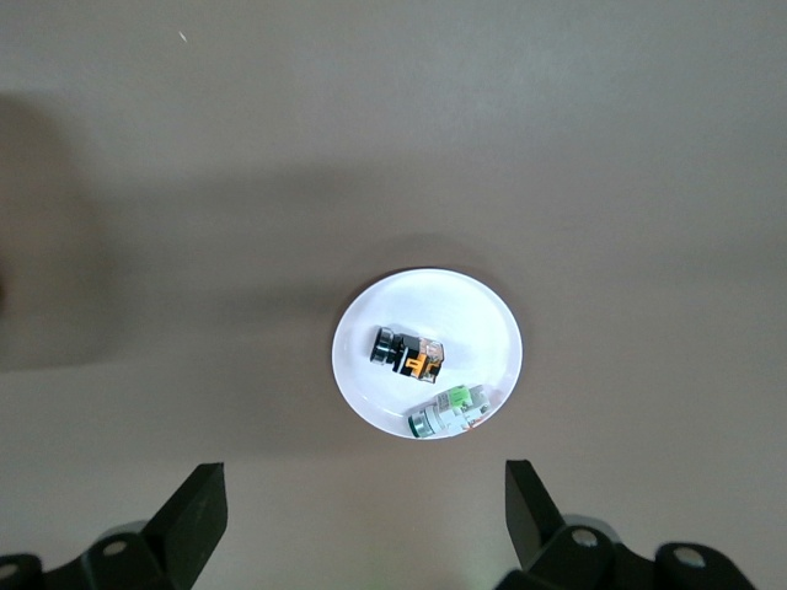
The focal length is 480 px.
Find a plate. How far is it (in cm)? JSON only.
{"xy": [444, 306], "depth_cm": 45.8}
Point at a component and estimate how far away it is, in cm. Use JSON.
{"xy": [416, 357], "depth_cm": 44.1}
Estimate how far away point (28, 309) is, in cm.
46.6
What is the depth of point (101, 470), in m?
0.531
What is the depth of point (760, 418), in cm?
50.5
